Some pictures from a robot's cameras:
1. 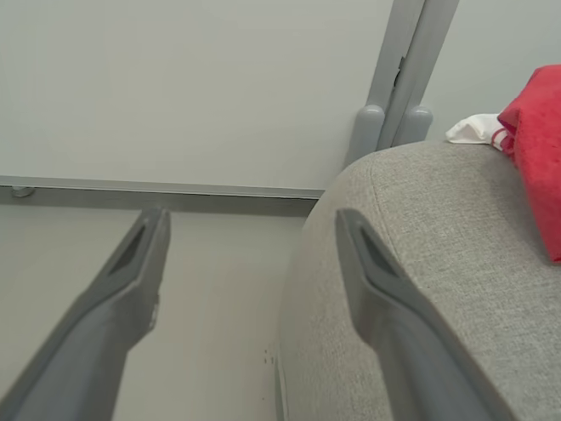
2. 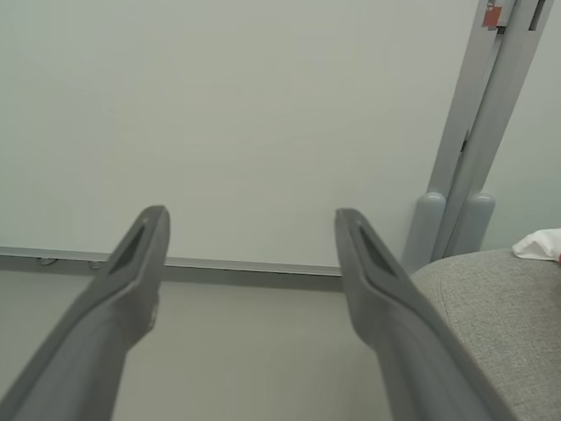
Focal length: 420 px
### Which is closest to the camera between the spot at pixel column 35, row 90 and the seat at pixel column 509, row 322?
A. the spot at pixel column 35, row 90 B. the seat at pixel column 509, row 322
B.

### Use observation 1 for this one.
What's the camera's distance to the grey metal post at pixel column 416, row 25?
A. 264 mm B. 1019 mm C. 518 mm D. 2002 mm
C.

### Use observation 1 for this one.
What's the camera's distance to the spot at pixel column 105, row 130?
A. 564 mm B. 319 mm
A.

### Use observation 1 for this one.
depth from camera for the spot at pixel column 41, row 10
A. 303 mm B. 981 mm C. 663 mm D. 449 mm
D.

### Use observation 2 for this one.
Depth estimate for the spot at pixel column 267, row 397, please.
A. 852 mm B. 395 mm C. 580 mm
C.

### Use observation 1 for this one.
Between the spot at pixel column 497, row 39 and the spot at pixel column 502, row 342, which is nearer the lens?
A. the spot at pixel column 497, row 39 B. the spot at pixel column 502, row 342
B.

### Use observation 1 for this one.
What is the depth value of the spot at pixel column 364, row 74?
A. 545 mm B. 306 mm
A.

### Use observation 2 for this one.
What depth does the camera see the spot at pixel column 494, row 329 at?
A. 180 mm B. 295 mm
B.

